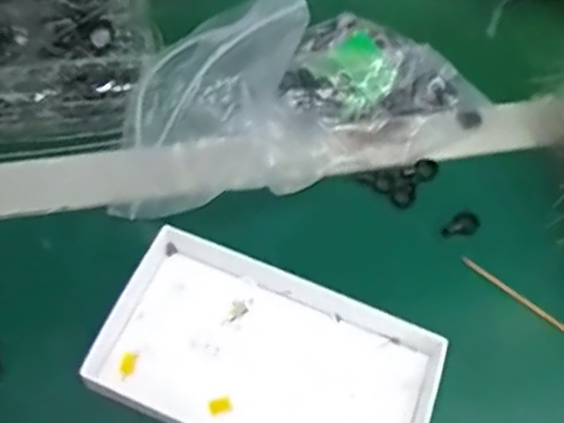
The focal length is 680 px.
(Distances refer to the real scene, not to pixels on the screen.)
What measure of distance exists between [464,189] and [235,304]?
178 mm

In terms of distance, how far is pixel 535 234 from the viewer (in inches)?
17.91

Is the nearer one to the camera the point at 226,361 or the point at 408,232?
the point at 226,361

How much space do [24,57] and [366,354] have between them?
0.291 meters

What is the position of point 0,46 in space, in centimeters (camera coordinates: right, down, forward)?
(-18.7, -11.0, 45.0)

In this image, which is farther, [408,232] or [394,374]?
[408,232]

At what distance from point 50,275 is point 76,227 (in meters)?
0.034

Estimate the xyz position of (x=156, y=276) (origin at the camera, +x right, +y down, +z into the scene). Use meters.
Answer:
(-0.076, 0.039, 0.409)

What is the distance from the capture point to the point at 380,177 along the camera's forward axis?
46.7 cm

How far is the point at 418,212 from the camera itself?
0.455 m

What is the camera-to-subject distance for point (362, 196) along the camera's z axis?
1.464 ft

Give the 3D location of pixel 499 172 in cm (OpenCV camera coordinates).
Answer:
(15.0, -2.7, 47.0)

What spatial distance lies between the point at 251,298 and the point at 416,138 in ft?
0.556

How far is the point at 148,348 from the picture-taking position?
15.24 inches

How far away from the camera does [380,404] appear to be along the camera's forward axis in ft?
1.256

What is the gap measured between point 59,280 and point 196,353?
3.73 inches

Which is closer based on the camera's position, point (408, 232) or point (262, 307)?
point (262, 307)

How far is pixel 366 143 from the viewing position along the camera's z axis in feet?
1.535

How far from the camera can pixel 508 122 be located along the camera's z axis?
0.503 m

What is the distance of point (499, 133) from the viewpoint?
50.1 cm

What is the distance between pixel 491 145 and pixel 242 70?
0.200 m
